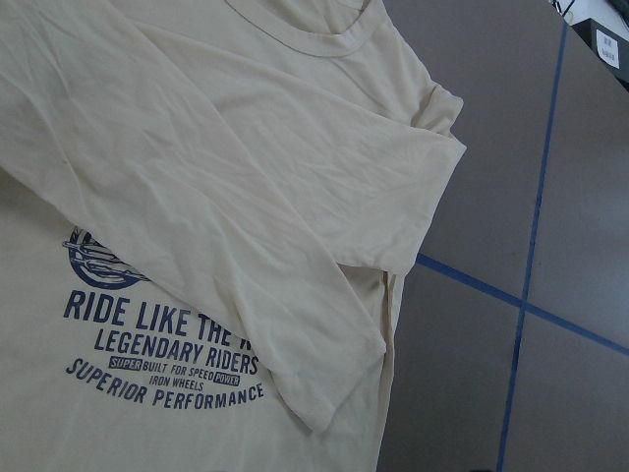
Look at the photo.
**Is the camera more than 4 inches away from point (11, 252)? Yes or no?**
Yes.

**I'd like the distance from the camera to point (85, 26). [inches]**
11.0 inches.

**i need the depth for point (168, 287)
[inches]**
11.8 inches.

